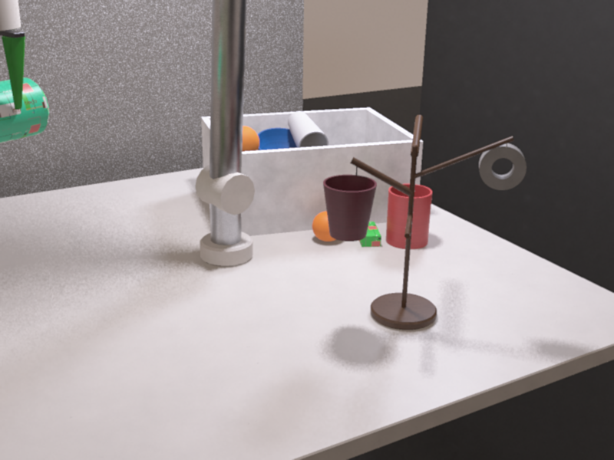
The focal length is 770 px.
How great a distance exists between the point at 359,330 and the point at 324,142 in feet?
1.885

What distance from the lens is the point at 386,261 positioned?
1.421 m

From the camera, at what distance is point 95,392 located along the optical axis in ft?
3.343

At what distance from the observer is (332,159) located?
4.958 feet

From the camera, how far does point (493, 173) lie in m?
1.126

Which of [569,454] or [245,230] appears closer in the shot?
[245,230]

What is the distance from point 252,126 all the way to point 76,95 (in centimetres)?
44.6

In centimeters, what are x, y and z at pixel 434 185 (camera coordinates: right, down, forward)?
(37.0, -13.0, 222.8)

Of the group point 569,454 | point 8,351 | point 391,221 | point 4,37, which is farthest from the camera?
point 569,454

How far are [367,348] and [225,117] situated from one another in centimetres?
46.4

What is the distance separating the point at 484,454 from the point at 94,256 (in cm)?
137.4

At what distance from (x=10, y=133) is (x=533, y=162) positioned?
1262 mm

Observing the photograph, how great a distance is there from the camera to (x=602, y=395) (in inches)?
71.60

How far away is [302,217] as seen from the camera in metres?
1.539

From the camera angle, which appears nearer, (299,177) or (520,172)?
(520,172)

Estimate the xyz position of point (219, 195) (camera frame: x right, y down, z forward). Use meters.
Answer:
(-0.150, -0.060, 1.329)

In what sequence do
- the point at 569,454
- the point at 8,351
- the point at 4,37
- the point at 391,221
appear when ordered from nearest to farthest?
the point at 4,37
the point at 8,351
the point at 391,221
the point at 569,454

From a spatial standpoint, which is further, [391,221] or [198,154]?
[198,154]

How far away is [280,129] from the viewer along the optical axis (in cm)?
170.8

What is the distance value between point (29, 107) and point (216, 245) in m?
0.435

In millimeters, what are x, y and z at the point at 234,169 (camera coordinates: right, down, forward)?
(-127, -105, 1344)

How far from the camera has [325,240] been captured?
4.878ft

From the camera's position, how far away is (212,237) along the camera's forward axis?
1.399 meters
